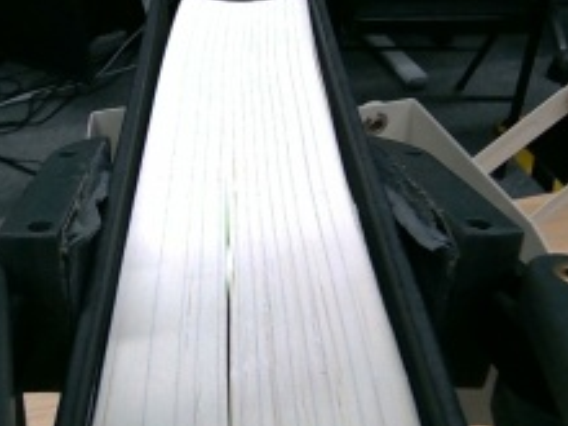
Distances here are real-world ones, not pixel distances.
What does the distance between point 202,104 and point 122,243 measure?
3.6cm

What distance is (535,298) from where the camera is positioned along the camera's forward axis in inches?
2.71

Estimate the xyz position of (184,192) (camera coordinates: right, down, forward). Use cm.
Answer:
(-1.6, -0.3, 8.7)

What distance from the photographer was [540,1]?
1238 mm

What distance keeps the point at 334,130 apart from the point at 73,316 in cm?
5.3

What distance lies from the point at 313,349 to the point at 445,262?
20mm

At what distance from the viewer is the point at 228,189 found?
0.088 metres

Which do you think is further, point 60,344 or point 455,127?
point 455,127

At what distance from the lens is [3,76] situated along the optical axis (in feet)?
5.679

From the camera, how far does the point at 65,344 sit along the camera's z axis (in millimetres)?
70

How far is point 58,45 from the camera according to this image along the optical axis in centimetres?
148.7

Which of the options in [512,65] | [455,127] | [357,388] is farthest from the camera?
[512,65]

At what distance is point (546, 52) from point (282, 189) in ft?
6.544

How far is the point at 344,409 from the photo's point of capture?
0.066m

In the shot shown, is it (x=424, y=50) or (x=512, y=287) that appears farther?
(x=424, y=50)

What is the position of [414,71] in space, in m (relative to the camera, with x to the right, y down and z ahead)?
(0.389, -0.435, 1.776)

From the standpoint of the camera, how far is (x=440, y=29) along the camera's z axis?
1.238 m

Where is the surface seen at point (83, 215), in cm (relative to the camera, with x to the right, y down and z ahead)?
(-2.8, 0.0, 7.6)

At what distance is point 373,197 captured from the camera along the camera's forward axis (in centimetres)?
8.5

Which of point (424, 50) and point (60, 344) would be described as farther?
point (424, 50)

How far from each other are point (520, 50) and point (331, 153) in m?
2.002

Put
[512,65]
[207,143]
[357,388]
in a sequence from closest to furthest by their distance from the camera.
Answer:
[357,388]
[207,143]
[512,65]
